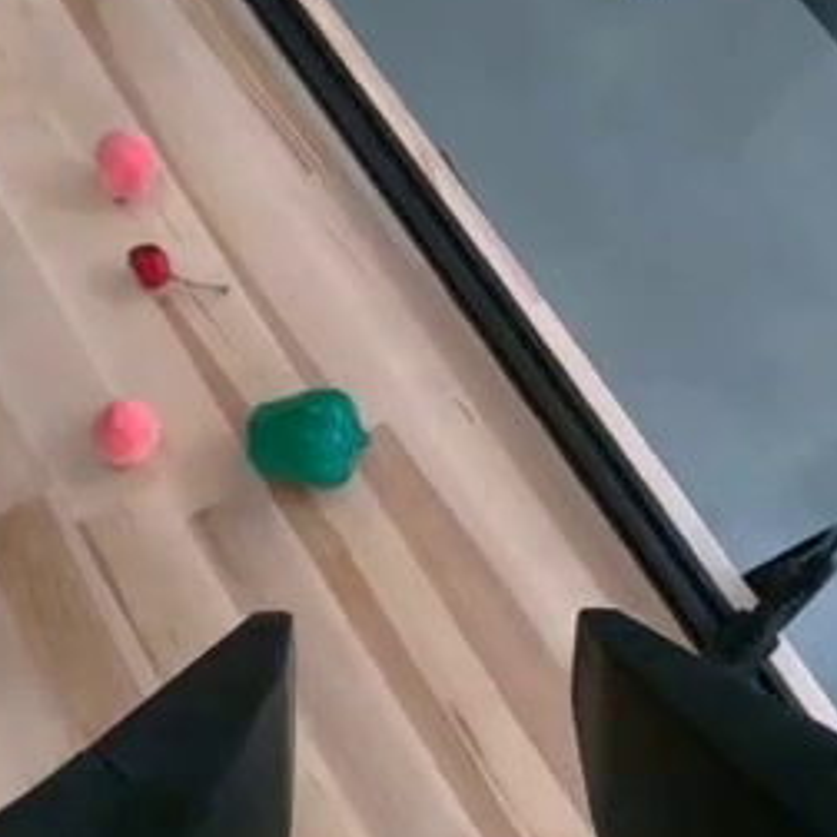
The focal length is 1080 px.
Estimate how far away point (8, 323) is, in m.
0.551
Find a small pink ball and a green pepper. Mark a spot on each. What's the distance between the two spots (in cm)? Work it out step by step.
Small pink ball: pixel (131, 430), depth ~ 51.4 cm
Green pepper: pixel (307, 440), depth ~ 50.6 cm
Offset across the image ~ 8.4 cm
Depth offset = 51.4 - 50.6 = 0.8 cm
Total distance = sqrt(offset across the image**2 + depth offset**2) = sqrt(8.4**2 + 0.8**2) = 8.4 cm
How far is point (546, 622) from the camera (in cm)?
52.7
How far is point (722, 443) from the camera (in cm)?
156.2
